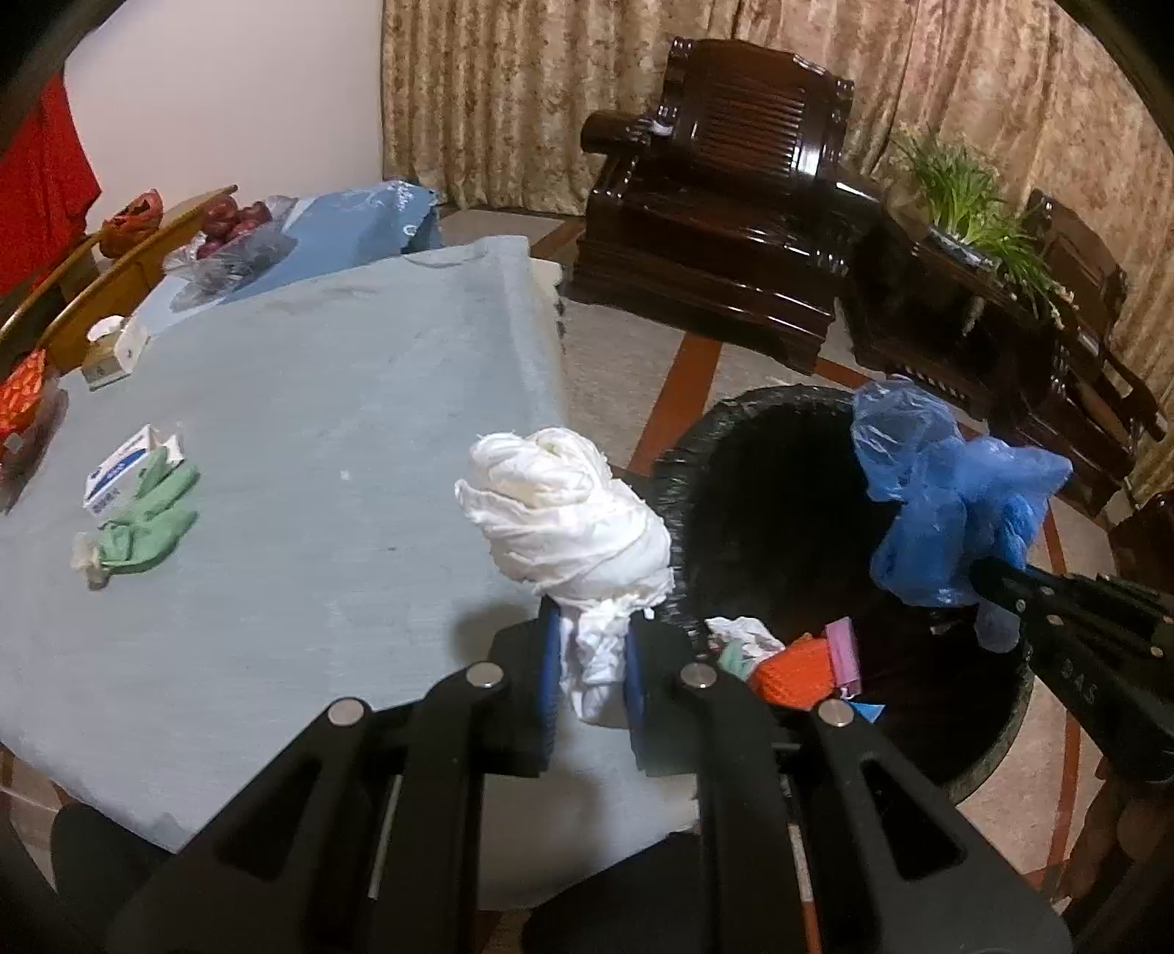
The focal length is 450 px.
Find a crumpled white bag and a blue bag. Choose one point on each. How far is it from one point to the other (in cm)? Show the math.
Crumpled white bag: pixel (565, 514), depth ~ 10.1 cm
Blue bag: pixel (946, 499), depth ~ 13.6 cm
Gap in the image plane ~ 14.5 cm
Depth gap = 13.6 - 10.1 = 3.5 cm
Distance = sqrt(gap in the image plane**2 + depth gap**2) = sqrt(14.5**2 + 3.5**2) = 14.9 cm
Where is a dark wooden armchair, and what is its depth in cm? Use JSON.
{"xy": [734, 191], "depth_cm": 136.6}
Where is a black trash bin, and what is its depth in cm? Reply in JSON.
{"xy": [690, 455], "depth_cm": 28.6}
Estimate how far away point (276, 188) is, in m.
1.35
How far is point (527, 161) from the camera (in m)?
1.78
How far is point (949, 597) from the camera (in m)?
0.15
